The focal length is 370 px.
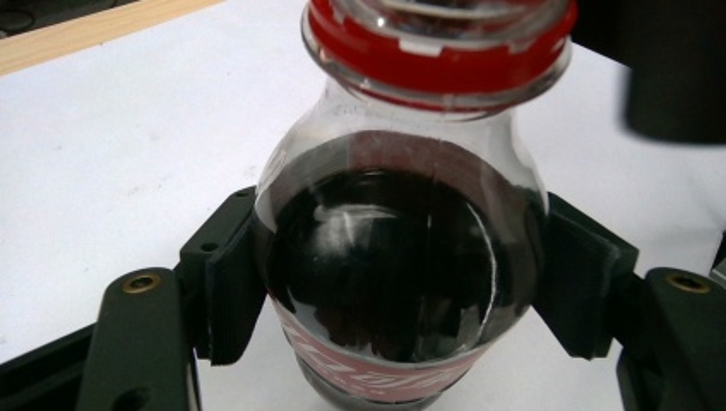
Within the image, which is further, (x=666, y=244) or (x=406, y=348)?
(x=666, y=244)

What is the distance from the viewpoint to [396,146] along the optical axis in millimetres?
66

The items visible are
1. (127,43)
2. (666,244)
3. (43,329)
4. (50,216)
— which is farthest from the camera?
(127,43)

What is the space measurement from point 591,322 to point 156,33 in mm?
419

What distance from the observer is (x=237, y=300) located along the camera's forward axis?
79mm

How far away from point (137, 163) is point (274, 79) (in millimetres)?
136

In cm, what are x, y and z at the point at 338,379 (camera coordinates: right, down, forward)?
(-0.6, 4.2, 8.9)

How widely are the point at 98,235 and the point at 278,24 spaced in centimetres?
27.2

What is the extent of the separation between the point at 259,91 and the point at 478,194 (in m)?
0.292

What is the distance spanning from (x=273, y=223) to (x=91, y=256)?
201 millimetres

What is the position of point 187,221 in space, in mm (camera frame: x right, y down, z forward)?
(-113, 10, 237)

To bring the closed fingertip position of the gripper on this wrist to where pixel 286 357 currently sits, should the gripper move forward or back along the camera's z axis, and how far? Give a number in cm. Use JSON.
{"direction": "forward", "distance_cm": 8.4}

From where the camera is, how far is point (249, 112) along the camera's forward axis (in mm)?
304

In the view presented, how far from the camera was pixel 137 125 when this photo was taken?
0.282 m

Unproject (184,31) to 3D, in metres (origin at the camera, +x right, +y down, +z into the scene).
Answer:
(-0.176, -0.171, 0.362)

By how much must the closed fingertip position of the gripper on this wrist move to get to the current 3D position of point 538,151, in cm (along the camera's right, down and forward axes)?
(13.5, -4.7, 19.6)

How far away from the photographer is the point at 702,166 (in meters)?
0.316

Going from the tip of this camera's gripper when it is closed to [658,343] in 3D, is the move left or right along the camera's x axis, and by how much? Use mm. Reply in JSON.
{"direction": "right", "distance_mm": 38}

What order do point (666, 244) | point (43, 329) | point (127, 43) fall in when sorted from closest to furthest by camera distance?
point (43, 329) < point (666, 244) < point (127, 43)

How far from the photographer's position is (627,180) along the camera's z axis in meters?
0.297

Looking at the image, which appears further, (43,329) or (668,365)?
(43,329)

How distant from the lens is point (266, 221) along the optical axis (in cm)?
8.0

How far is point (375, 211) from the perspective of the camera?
68mm

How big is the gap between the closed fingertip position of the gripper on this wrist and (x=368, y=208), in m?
0.044

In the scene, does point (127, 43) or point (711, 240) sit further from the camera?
point (127, 43)

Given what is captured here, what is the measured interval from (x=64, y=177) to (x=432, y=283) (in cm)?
28.2

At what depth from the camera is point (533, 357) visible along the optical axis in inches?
8.18
